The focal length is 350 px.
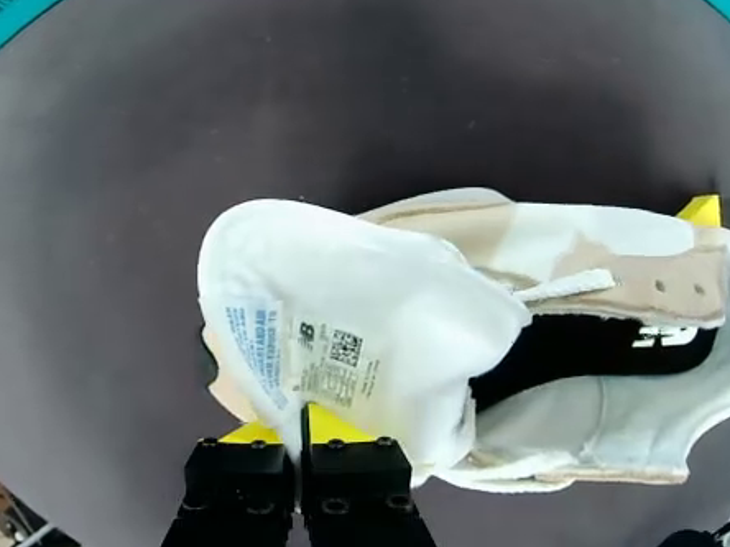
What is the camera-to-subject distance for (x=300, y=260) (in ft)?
0.350

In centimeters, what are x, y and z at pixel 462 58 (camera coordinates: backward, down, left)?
(-15.7, -11.4, -5.8)

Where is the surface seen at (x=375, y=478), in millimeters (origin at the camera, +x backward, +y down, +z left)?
(-72, 48, -4)

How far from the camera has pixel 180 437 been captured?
0.616 feet

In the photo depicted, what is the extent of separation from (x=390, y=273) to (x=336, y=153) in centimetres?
8.7

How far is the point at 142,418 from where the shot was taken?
18.9cm

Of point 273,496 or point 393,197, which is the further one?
point 393,197

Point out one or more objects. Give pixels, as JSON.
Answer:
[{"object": "white tongue", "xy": [336, 332]}]

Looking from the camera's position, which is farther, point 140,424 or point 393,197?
point 140,424

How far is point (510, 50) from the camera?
15.4 centimetres

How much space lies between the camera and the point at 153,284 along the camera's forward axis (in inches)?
7.03

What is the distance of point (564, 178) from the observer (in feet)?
0.523

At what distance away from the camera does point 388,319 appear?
0.111 meters

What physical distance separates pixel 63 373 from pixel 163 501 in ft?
0.438

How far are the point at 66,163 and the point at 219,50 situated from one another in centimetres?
14.4

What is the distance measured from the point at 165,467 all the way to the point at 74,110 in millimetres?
280

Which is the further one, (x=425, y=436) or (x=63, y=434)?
(x=63, y=434)

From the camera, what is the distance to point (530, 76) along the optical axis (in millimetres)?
155
